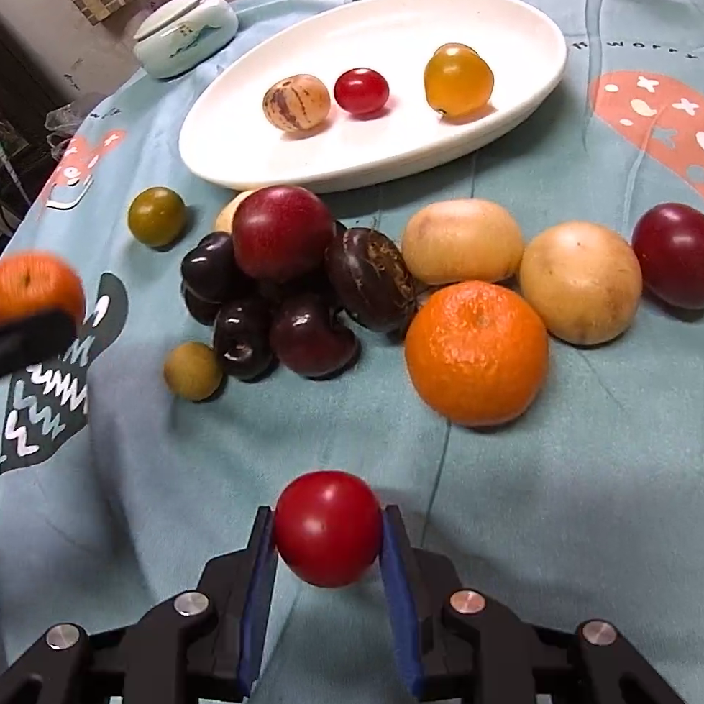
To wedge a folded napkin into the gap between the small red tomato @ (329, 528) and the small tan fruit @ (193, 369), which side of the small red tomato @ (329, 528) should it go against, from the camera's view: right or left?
Left.
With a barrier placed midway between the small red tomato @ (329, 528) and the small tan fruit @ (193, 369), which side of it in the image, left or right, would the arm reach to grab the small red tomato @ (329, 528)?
Right.
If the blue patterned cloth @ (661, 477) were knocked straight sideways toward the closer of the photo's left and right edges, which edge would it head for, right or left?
Right.
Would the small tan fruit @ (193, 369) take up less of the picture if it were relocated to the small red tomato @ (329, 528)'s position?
No.
